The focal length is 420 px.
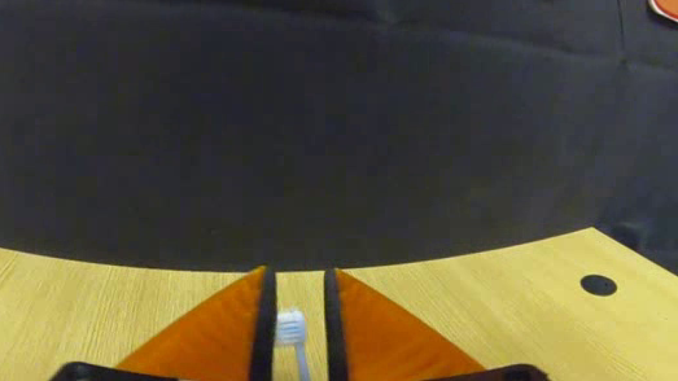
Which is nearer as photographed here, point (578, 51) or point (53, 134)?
point (53, 134)

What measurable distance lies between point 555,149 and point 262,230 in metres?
0.352

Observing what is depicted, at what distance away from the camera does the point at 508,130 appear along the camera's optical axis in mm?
425

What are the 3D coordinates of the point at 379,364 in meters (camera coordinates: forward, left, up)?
(0.094, -0.010, -0.049)

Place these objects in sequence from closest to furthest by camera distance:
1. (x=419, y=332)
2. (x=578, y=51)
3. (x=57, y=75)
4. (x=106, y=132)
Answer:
(x=419, y=332)
(x=57, y=75)
(x=106, y=132)
(x=578, y=51)

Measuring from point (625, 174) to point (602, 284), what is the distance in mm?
195

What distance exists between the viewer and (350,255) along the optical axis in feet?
1.586

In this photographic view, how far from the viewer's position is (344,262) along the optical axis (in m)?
0.489

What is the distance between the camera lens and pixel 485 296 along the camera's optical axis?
1.542ft

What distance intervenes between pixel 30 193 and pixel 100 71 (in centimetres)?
17.6

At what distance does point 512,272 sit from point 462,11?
38.0 centimetres

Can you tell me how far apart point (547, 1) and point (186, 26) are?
350 mm

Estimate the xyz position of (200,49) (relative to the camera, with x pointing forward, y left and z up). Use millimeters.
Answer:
(294, 109, 122)

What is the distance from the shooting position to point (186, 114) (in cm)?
32.5

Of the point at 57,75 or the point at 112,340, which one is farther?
the point at 112,340

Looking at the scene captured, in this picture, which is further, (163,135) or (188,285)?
(188,285)

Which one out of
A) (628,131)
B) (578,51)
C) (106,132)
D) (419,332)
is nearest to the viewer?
(419,332)

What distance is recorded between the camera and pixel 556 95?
0.410 metres

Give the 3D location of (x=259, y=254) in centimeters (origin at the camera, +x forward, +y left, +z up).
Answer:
(44.8, 8.4, -8.3)

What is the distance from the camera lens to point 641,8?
36.3cm

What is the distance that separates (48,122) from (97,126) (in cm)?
4.9

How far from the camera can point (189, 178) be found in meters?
0.366

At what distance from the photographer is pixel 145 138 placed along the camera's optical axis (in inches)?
12.98
